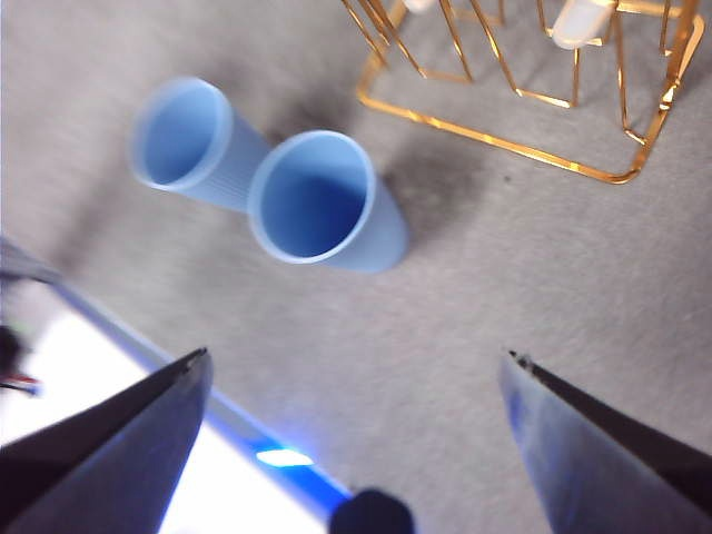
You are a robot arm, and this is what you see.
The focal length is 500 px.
**Question:** What's the depth to the spot at (87, 107), in mm? No need to be exact.
**Answer:** Approx. 573mm.

**Question:** Locate the rack with one point.
**Answer:** (523, 78)

**Question:** What's the range from the camera to the spot at (288, 191), in mm? No need to be exact.
**Answer:** Approx. 336mm.

